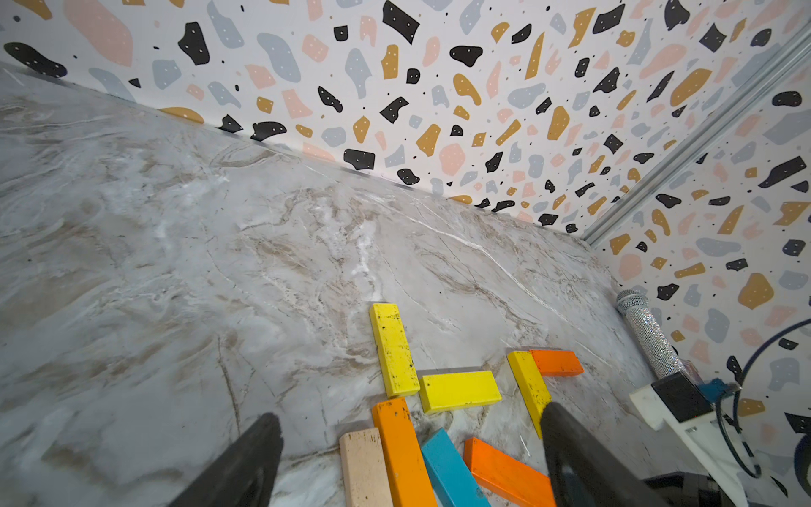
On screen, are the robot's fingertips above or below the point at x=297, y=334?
below
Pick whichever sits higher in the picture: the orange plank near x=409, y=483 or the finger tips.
the finger tips
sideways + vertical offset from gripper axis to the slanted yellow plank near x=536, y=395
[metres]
right 0.153 metres; down 0.181 metres
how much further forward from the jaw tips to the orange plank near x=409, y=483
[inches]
2.3 inches
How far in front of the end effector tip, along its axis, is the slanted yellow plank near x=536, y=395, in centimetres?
16.1 centimetres
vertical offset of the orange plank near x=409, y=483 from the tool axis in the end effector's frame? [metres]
down 0.145 metres
